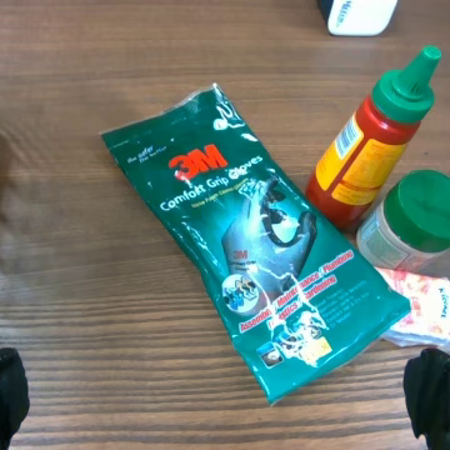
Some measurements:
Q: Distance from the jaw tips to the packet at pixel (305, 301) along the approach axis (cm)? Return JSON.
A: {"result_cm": 19.2}
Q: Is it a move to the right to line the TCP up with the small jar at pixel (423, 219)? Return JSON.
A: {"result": true}
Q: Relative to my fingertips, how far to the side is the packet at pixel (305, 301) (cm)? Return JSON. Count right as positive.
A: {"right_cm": 6.6}
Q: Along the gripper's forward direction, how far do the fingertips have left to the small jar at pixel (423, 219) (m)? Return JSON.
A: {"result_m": 0.209}
